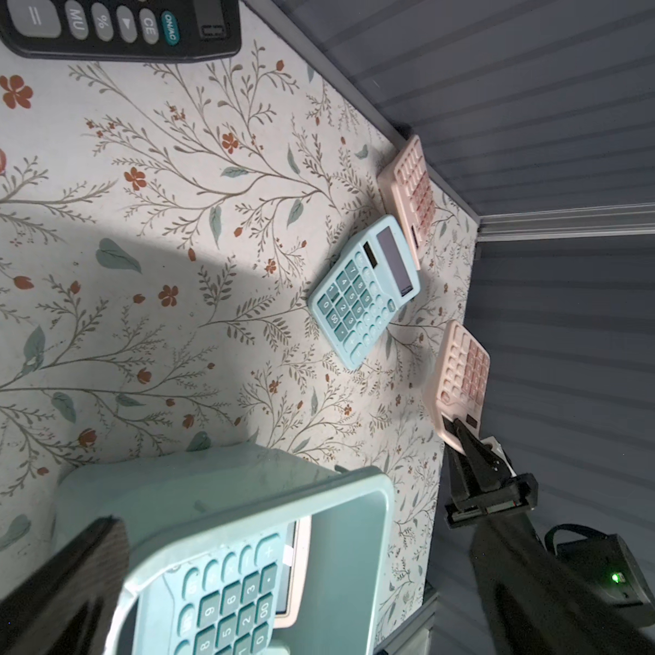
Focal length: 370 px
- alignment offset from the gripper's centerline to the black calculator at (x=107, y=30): left: 112 millimeters, then up: 137 millimeters
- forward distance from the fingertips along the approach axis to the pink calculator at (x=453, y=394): 300 millimeters
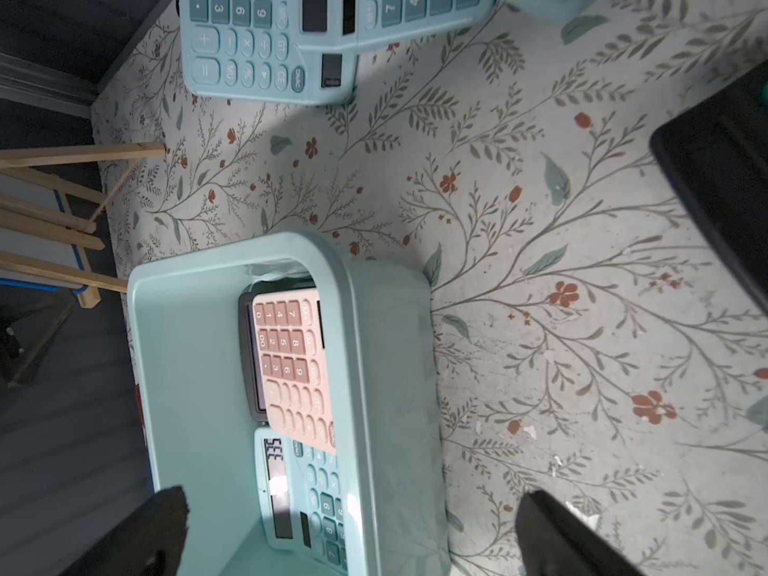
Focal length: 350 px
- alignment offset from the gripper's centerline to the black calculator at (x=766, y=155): right: 174 millimeters, then up: 75 millimeters
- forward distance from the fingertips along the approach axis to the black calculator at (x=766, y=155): 100 millimeters
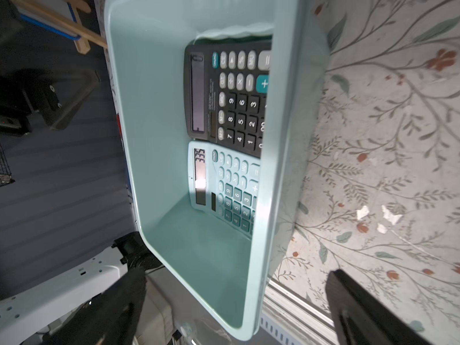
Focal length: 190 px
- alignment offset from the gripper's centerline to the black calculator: left: 16 millimeters, then up: 70 millimeters
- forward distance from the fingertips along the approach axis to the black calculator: 192 millimeters
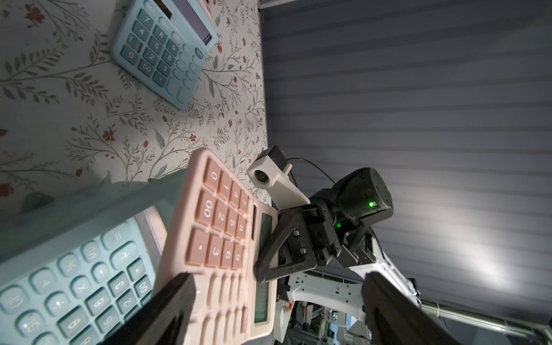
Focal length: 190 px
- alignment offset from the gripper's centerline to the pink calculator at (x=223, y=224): left: 35 millimeters, then up: 0 millimeters
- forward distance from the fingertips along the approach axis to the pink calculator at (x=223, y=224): 39 millimeters
